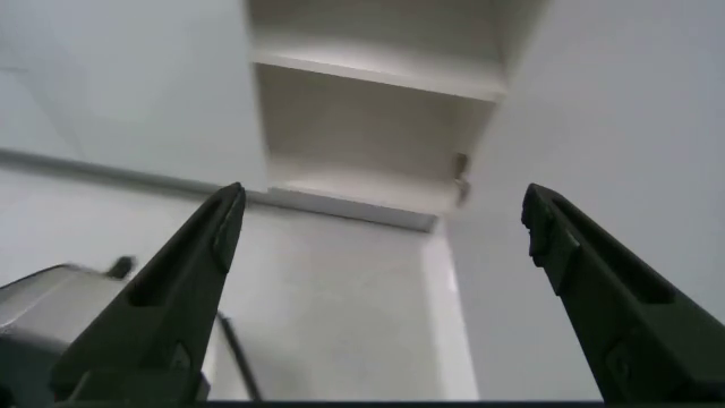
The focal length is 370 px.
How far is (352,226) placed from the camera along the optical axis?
2.760ft

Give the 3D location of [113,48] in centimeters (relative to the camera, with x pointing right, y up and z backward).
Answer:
(-35.3, 22.4, -53.3)

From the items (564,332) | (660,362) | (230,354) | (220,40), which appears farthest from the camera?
(230,354)

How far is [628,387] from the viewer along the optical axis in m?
0.07

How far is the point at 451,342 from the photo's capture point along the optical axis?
0.69 m

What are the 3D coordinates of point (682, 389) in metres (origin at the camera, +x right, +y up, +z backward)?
(0.054, -0.031, -0.061)

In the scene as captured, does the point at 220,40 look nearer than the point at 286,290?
Yes

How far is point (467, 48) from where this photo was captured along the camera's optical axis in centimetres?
59.5

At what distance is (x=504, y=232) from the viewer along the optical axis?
50.2 cm

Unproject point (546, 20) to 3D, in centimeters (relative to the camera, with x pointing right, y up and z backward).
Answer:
(21.8, 21.2, -42.6)

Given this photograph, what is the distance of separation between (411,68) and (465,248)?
1.014 ft

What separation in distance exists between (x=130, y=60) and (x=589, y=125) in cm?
60.5

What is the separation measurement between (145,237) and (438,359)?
646 mm

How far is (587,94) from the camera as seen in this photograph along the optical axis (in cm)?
35.2

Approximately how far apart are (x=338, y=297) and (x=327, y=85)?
526 mm

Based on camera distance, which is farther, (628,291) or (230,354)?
(230,354)

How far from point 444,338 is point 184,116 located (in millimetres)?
612

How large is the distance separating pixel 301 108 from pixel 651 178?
2.408ft

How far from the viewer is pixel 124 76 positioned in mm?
571

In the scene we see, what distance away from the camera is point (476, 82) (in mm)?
537

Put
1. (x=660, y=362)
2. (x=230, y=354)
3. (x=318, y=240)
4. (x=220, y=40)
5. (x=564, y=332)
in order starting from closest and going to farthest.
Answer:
1. (x=660, y=362)
2. (x=564, y=332)
3. (x=220, y=40)
4. (x=230, y=354)
5. (x=318, y=240)

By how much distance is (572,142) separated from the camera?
0.37 meters

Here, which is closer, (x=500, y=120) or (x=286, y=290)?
(x=500, y=120)
